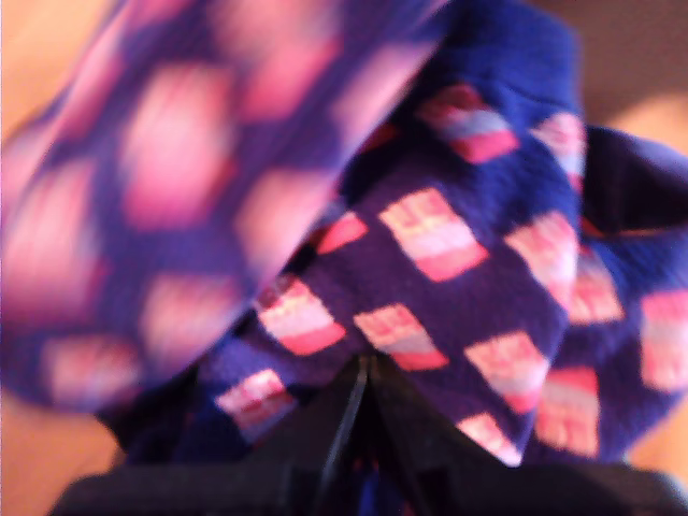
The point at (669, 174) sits 126 millimetres from the camera.
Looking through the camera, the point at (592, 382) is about 122 millimetres away.
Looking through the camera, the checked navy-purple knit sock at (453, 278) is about 118 millimetres away.
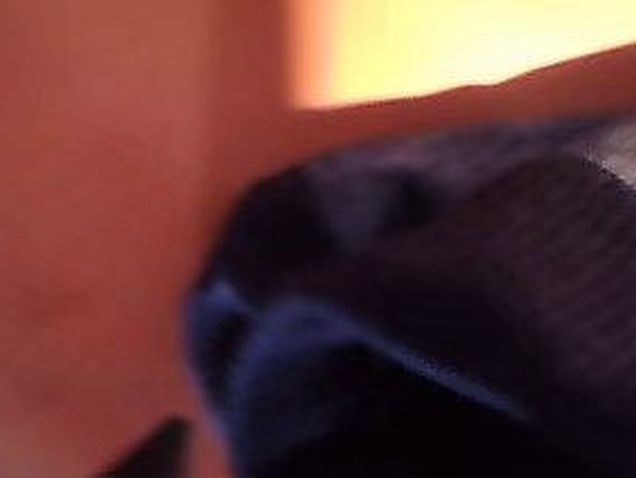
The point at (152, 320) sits 149 millimetres from the camera.
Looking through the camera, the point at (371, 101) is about 142 millimetres away.
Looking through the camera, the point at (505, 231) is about 111 millimetres away.
